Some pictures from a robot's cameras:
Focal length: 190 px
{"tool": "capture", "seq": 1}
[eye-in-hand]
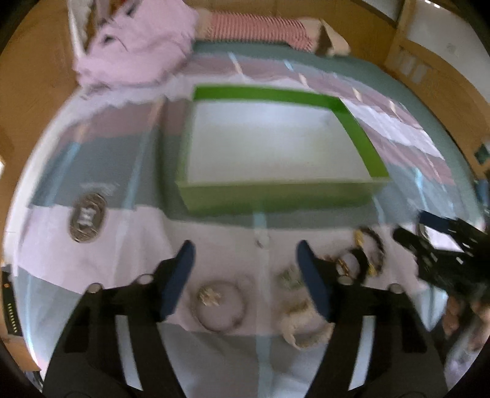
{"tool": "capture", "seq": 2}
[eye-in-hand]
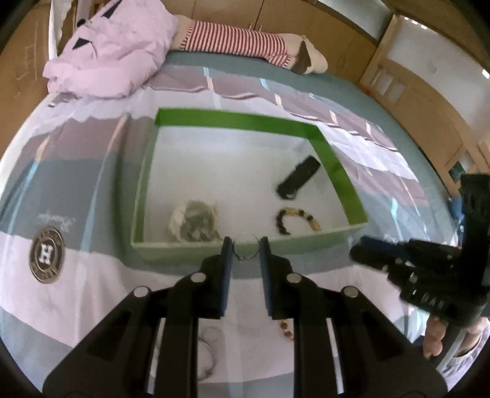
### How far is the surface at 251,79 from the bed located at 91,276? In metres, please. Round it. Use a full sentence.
Measured in 3D, the distance from the surface at 251,79 to the bed located at 91,276 is 0.64m.

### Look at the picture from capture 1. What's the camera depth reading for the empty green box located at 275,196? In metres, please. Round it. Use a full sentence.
Measured from the camera, the empty green box located at 275,196 is 0.20m away.

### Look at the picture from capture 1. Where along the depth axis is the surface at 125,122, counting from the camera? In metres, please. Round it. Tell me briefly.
Measured from the camera, the surface at 125,122 is 0.31m away.

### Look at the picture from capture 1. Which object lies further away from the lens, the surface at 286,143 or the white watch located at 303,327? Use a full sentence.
Comparing the surface at 286,143 with the white watch located at 303,327, the object at greater depth is the surface at 286,143.

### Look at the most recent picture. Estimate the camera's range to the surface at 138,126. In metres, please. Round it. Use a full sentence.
Seen from the camera, the surface at 138,126 lies at a depth of 0.30m.

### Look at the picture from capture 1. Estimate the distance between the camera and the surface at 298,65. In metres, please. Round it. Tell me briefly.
The surface at 298,65 sits 0.53m from the camera.

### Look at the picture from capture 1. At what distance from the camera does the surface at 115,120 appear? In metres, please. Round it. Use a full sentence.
From the look of it, the surface at 115,120 is 0.31m from the camera.

